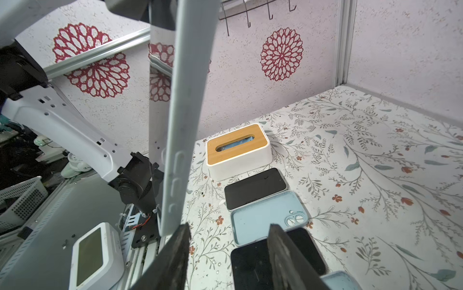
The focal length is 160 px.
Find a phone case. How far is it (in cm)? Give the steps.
Location: (280, 209)
Endpoints: (232, 228), (302, 205)
Span in the image = √((302 - 232)² + (228 - 205)²) = 74 px
Physical span ≈ 15.2 cm
Distance from the camera = focal length × physical span / span in the image = 160 × 15.2 / 74 = 32.9 cm
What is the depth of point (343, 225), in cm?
29.0
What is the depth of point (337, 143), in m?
0.44
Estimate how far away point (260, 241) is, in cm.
30.6
